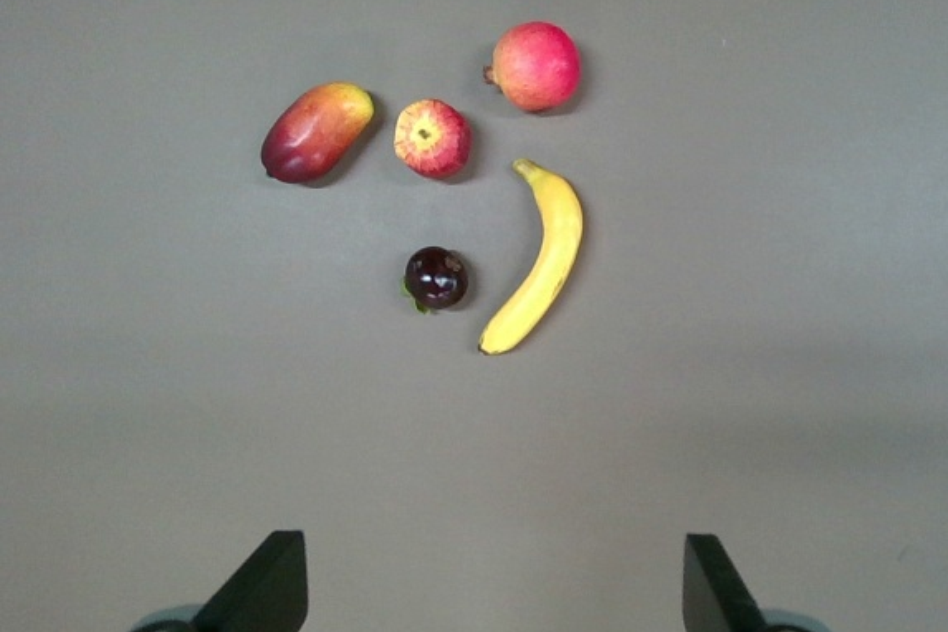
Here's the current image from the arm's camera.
In the wrist camera view, aligning the jaws with the banana at x=526, y=305 takes a move of 0.00 metres to the right and 0.04 metres up.
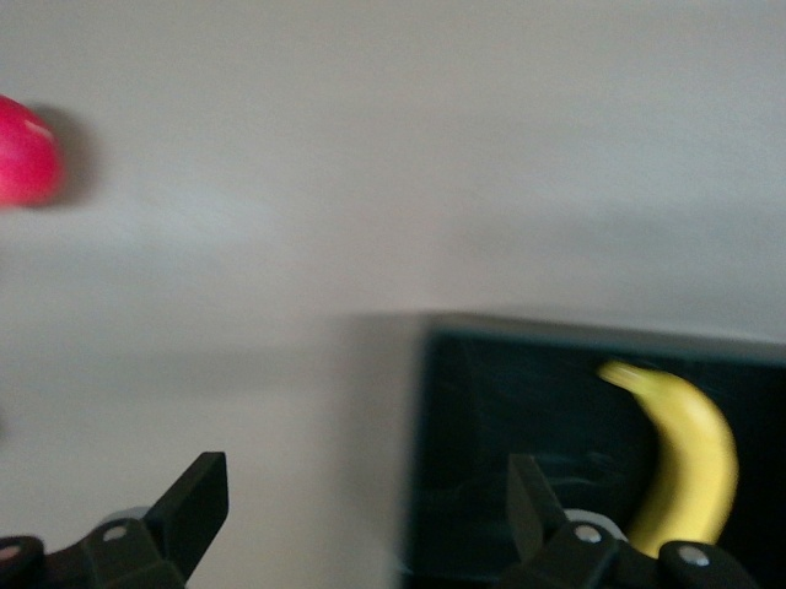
In the wrist camera view, aligning the jaws with the plain red round fruit at x=31, y=166 takes a move of 0.22 metres to the left and 0.13 metres up.
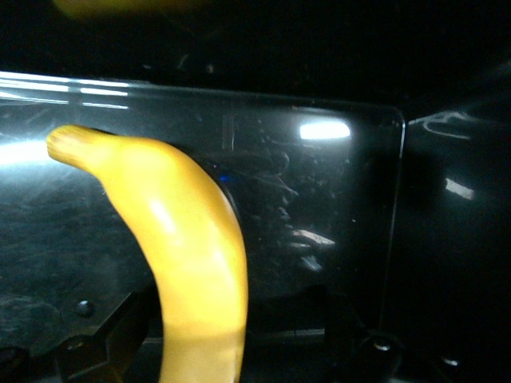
In the wrist camera view, aligning the jaws with the yellow banana at x=178, y=213 takes a move of 0.02 metres to the left and 0.06 metres up.
